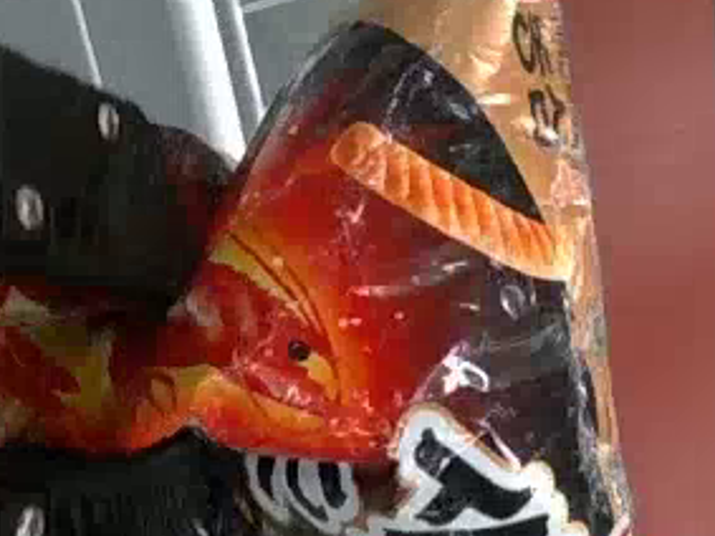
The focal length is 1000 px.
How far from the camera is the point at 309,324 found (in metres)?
0.164

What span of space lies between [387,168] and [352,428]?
0.139ft

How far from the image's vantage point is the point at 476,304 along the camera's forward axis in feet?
0.533

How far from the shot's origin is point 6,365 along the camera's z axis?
0.178m

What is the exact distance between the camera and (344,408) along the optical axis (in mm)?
164

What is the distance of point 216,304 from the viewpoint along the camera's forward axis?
6.54 inches

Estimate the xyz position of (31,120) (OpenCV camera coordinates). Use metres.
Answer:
(-0.043, -0.020, 0.147)

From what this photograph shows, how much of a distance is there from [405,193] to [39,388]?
0.228 feet

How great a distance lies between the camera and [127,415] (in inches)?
6.71

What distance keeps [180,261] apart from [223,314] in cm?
1.6

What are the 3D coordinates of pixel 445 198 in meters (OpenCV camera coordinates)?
(0.015, -0.011, 0.163)

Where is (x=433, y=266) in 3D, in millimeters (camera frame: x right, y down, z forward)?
(12, 0, 162)

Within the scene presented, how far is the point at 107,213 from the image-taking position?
0.160m

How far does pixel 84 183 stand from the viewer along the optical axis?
156mm

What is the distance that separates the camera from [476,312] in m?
0.162
